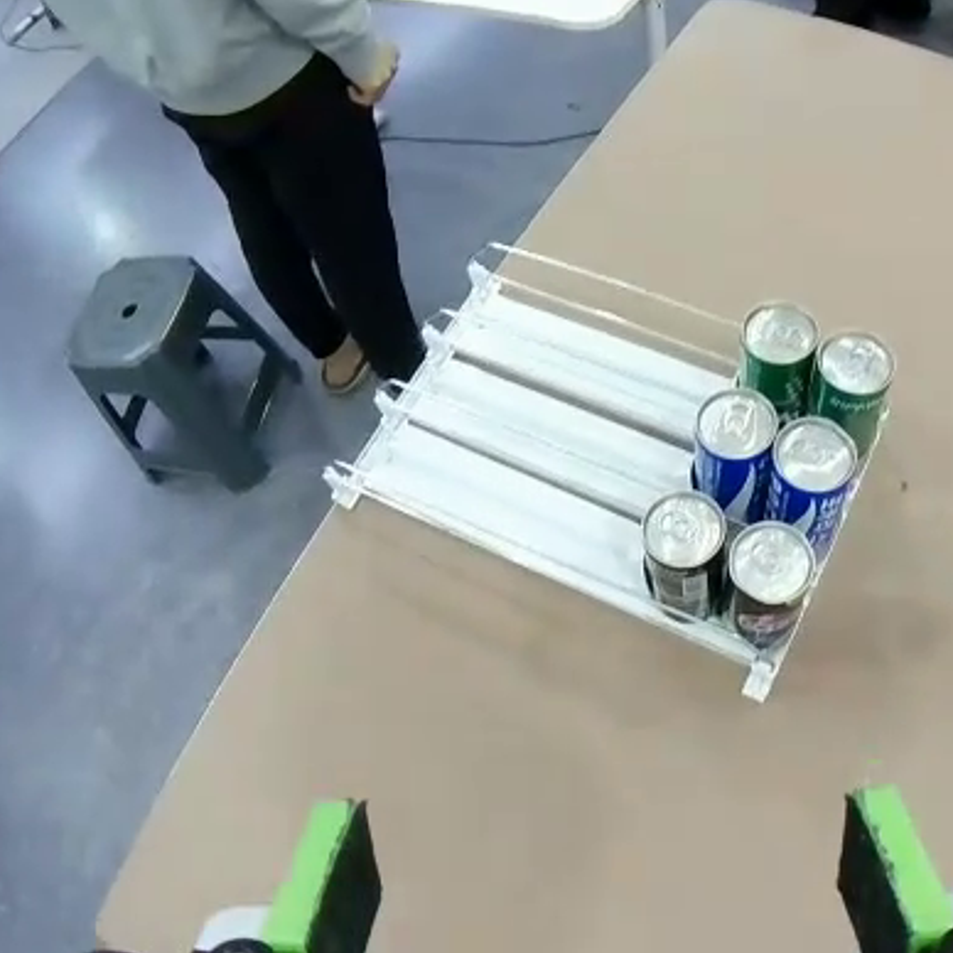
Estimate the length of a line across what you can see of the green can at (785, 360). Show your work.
Real span ≈ 4.8 cm
Edges: (742, 352), (814, 366)
Apparent span = √((814 − 742)² + (366 − 352)²) = 73 px
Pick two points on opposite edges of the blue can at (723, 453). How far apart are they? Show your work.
Real span ≈ 4.6 cm
Edges: (696, 449), (769, 460)
Apparent span = √((769 − 696)² + (460 − 449)²) = 74 px
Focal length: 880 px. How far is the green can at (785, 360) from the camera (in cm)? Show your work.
Distance from the camera = focal length × real span / apparent span = 880 × 4.8 / 73 = 57.9 cm
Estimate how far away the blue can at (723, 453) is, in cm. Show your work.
Distance from the camera = focal length × real span / apparent span = 880 × 4.6 / 74 = 54.7 cm
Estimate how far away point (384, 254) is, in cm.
134.8
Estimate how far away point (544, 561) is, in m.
0.660
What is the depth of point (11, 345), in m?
2.004
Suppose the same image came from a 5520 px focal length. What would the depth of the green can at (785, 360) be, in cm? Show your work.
Distance from the camera = focal length × real span / apparent span = 5520 × 4.8 / 73 = 363.0 cm
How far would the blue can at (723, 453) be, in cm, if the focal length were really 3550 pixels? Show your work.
Distance from the camera = focal length × real span / apparent span = 3550 × 4.6 / 74 = 220.7 cm
